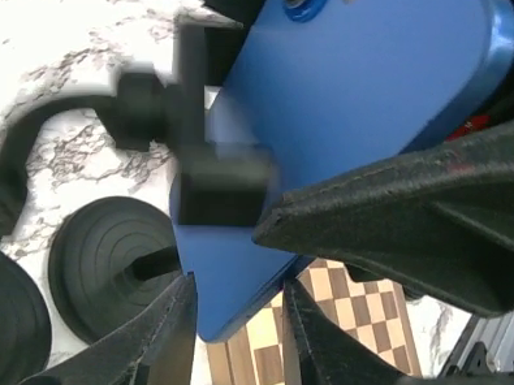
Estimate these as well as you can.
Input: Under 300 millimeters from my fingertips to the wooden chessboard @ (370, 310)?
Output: no
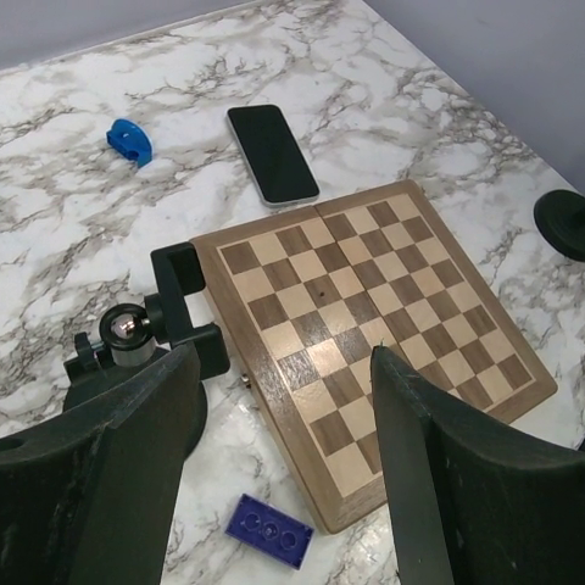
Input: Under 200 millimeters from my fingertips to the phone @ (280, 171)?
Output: no
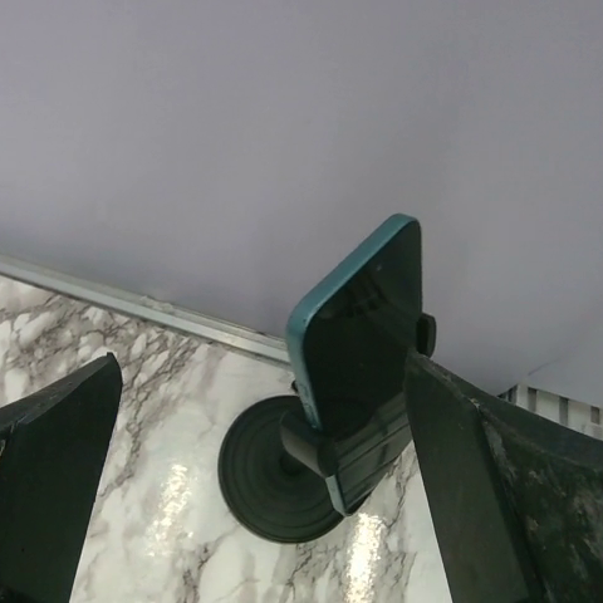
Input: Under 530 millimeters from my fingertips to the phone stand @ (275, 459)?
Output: yes
